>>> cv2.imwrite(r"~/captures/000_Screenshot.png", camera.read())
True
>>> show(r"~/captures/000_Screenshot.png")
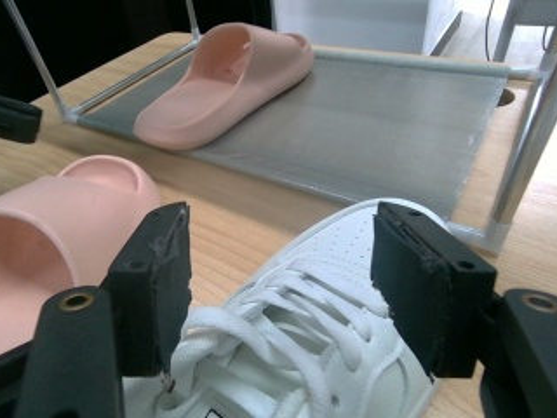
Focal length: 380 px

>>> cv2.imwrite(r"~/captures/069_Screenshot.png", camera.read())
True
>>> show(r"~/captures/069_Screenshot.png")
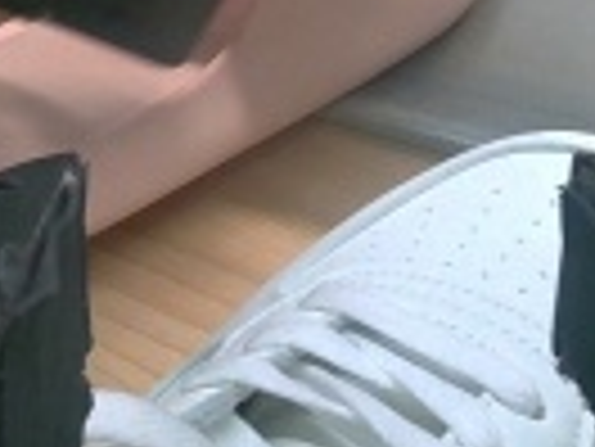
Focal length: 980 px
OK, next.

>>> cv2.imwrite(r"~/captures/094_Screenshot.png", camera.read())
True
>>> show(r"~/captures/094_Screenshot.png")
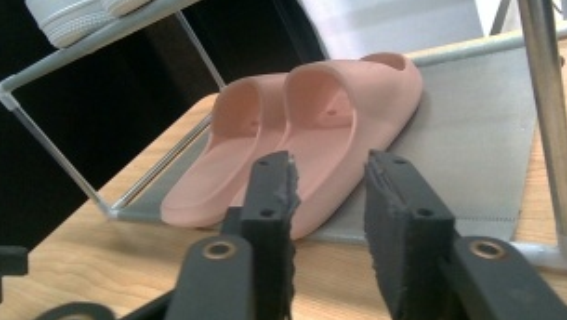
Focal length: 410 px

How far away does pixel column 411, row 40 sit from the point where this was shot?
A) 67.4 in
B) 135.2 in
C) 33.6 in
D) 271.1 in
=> A
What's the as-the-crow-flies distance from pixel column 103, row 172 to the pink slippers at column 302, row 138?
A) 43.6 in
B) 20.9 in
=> A
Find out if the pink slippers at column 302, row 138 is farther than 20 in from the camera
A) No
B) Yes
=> A
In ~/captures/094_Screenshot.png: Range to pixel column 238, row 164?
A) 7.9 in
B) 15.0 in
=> B
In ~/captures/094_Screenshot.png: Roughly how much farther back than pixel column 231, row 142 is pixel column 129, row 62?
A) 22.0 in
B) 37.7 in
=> B
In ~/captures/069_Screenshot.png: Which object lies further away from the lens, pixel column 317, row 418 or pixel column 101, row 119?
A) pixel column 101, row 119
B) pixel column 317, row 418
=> A
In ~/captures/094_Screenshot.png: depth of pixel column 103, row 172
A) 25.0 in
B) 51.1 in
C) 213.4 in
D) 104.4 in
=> B
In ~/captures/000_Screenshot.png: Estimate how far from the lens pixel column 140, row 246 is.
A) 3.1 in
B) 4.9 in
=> A
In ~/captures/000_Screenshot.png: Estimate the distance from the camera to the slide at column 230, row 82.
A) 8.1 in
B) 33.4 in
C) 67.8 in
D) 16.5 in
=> D
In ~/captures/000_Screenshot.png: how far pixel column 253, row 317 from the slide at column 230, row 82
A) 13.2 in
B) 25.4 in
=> A
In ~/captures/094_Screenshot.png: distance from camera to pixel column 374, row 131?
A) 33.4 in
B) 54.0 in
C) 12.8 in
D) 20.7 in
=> C
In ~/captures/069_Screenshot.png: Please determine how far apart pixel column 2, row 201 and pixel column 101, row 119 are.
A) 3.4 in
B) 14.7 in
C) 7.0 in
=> C
